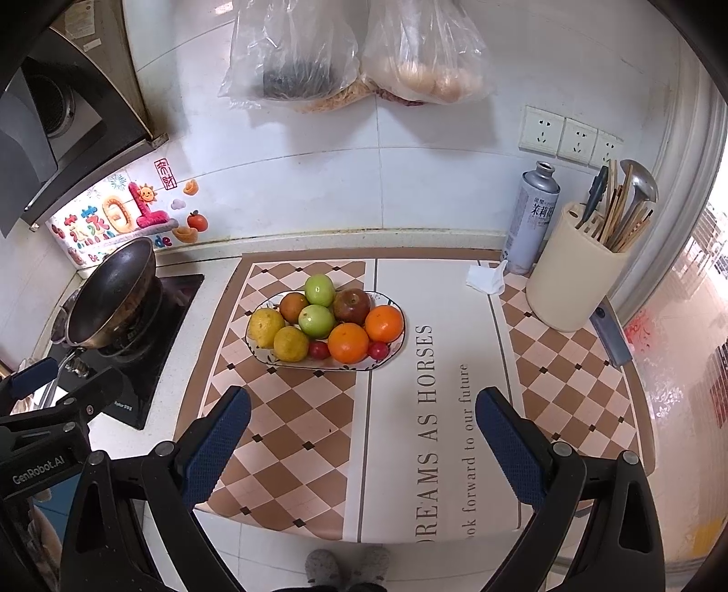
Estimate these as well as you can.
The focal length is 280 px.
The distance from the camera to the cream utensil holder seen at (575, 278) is 0.358 metres.
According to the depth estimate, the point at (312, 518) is 0.300 metres from the camera.
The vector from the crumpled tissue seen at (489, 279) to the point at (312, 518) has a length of 0.521 metres.
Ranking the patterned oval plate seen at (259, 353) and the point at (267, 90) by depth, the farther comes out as the patterned oval plate seen at (259, 353).
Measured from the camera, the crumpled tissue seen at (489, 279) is 0.521 metres away.
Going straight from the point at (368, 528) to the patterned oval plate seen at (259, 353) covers 0.322 metres.
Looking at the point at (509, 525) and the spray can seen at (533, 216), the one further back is the spray can seen at (533, 216).
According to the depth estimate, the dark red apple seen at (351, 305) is 0.444 metres from the camera.
